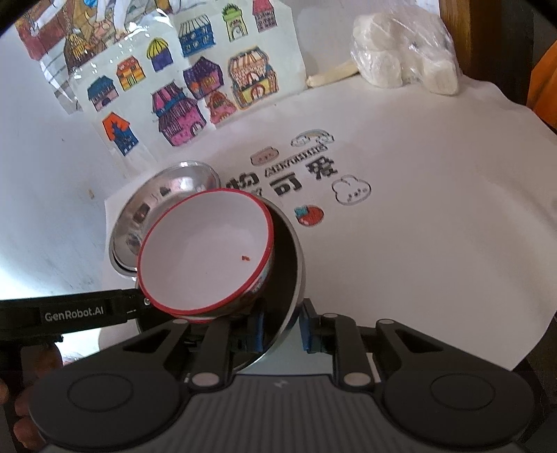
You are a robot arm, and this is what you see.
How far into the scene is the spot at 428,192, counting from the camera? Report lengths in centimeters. 23.4 cm.
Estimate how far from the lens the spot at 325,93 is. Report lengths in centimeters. 39.6 cm.
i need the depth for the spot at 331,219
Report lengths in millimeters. 247 mm.
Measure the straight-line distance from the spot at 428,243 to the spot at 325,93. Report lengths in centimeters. 33.0 cm.
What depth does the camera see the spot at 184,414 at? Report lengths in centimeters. 4.2 cm.
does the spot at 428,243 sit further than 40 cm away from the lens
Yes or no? No.
